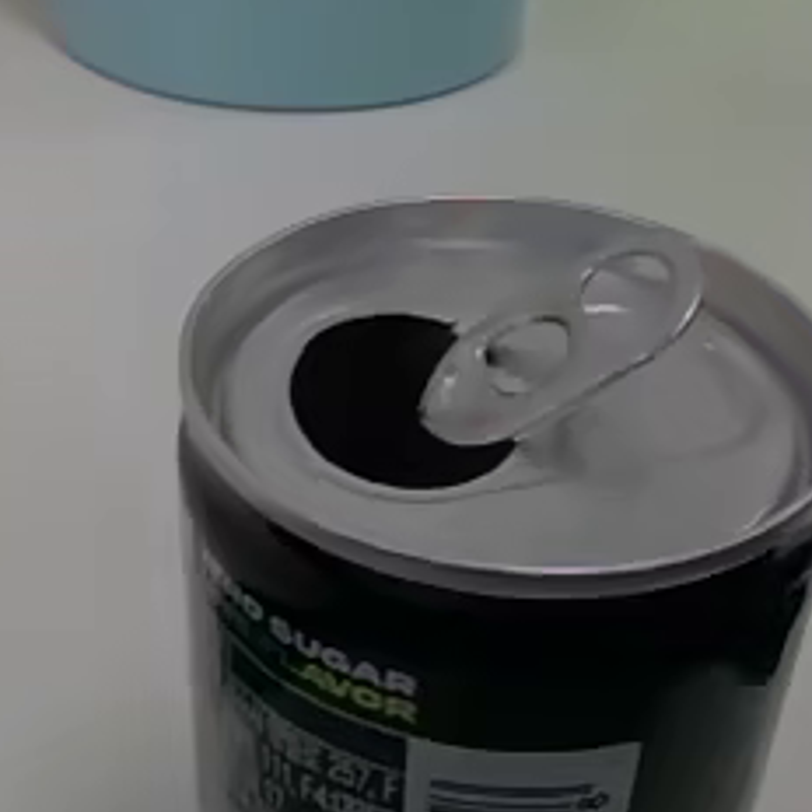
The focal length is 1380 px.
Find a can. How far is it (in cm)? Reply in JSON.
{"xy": [495, 610], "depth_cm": 8.9}
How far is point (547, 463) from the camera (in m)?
0.101
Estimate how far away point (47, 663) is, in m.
0.214
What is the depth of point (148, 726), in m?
0.204
